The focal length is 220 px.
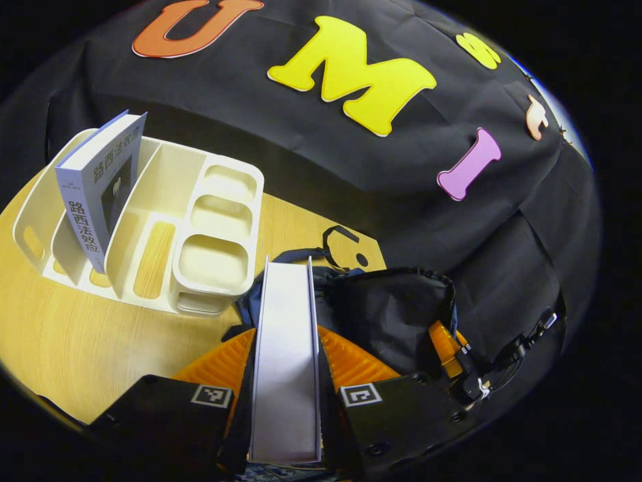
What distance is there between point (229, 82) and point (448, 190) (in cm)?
71.4

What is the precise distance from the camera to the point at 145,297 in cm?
25.0

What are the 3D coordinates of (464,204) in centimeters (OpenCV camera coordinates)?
(52.3, -14.5, 64.1)

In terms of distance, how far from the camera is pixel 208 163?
0.933 ft

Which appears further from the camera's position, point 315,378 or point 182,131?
point 182,131

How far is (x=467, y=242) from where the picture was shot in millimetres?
680

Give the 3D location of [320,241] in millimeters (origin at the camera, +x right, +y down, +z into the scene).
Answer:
(0, 1, 647)

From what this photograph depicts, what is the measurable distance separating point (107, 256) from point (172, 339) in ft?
0.601

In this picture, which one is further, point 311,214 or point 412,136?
point 311,214

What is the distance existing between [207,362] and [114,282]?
0.812 ft

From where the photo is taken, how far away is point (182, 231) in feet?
0.753

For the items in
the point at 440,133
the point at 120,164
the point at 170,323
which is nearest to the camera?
the point at 120,164

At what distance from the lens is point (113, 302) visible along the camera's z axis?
204mm

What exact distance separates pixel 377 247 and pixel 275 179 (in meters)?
0.492

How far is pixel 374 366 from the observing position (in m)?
0.087

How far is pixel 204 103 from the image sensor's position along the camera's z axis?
354mm

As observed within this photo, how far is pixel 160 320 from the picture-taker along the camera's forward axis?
0.810 feet

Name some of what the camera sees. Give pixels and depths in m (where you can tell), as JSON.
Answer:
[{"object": "wooden table", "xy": [54, 335]}, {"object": "white-edged book", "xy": [285, 362], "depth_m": 0.093}, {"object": "white bookshelf", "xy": [156, 227], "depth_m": 0.339}]
